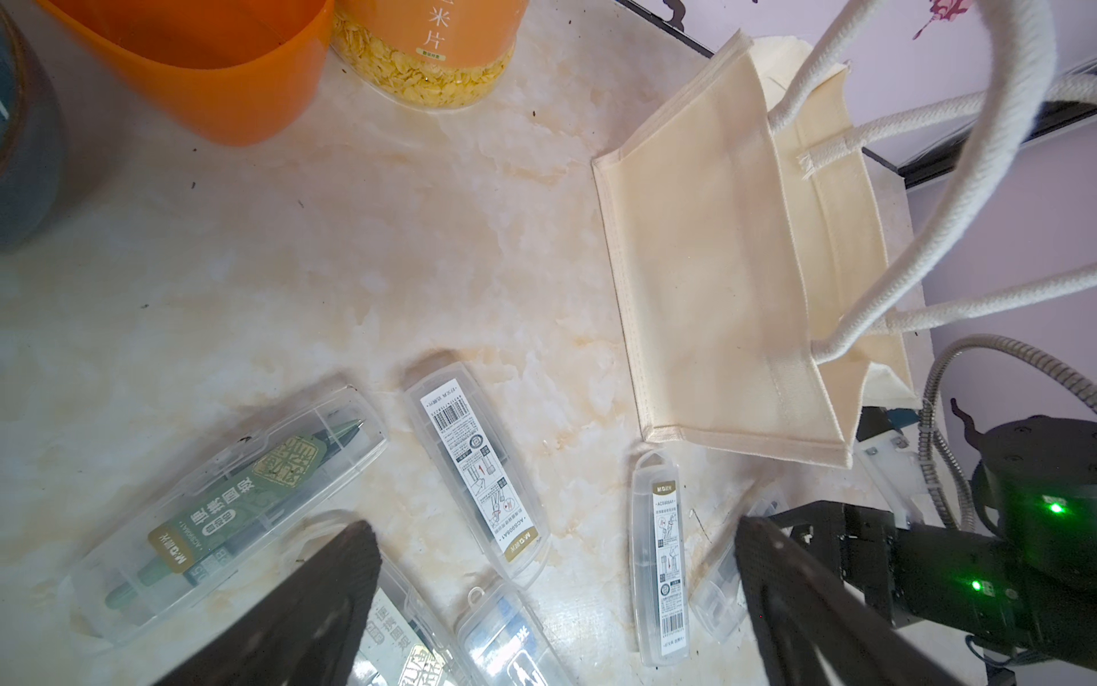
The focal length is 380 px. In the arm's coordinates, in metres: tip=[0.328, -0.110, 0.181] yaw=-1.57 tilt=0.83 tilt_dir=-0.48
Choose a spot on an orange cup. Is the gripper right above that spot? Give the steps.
Orange cup: at (264, 60)
Going straight down, the gripper lands at: (431, 476)
Gap right in the picture ≈ -0.099 m
Gap up in the picture ≈ 0.177 m
Picture right, in the arm's axes = (cos(yaw), sin(yaw)) = (cos(-1.57), sin(-1.57)) = (0.001, -1.000)
Picture up, in the arm's axes = (-sin(yaw), cos(yaw)) = (1.000, 0.001)
Move = gap right · picture right + gap up · picture up = -0.099 · (0.001, -1.000) + 0.177 · (1.000, 0.001) = (0.177, 0.099) m
New position = tip + move = (0.328, -0.110) + (0.177, 0.099) = (0.505, -0.011) m
Length of the move = √(0.177² + 0.099²) = 0.203 m
Lined up (within 0.02 m)? 0.203 ≥ 0.02, so no
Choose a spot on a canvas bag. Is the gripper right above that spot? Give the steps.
Canvas bag: at (756, 282)
Going straight down, the gripper lands at: (431, 476)
Gap right in the picture ≈ 0.154 m
Gap up in the picture ≈ 0.105 m
Picture right, in the arm's axes = (cos(yaw), sin(yaw)) = (cos(-1.57), sin(-1.57)) = (0.001, -1.000)
Picture up, in the arm's axes = (-sin(yaw), cos(yaw)) = (1.000, 0.001)
Move = gap right · picture right + gap up · picture up = 0.154 · (0.001, -1.000) + 0.105 · (1.000, 0.001) = (0.105, -0.154) m
New position = tip + move = (0.328, -0.110) + (0.105, -0.154) = (0.433, -0.264) m
Length of the move = √(0.105² + (-0.154)²) = 0.186 m
Lined up (within 0.02 m)? 0.186 ≥ 0.02, so no
